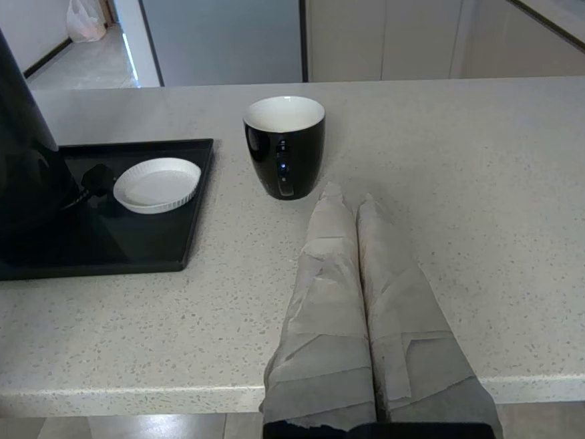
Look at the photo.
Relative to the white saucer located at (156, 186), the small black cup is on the right in the image.
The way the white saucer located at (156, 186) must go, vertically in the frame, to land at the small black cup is up.
